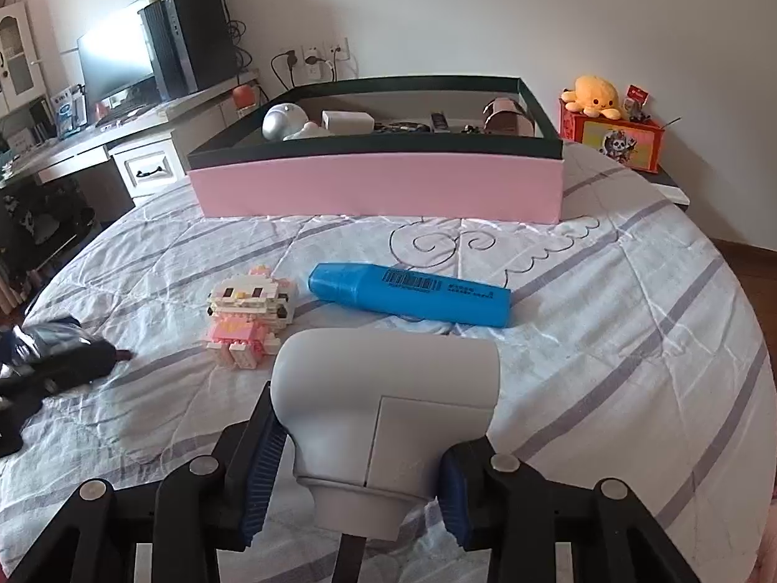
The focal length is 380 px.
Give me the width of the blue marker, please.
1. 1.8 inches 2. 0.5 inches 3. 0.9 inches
3

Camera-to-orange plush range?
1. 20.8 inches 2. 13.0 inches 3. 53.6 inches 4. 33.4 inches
4

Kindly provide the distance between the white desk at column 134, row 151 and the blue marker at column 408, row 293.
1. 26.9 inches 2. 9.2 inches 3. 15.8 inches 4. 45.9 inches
4

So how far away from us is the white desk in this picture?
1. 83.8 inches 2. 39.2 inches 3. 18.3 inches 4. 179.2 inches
2

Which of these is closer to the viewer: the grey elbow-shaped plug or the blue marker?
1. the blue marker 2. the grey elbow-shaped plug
2

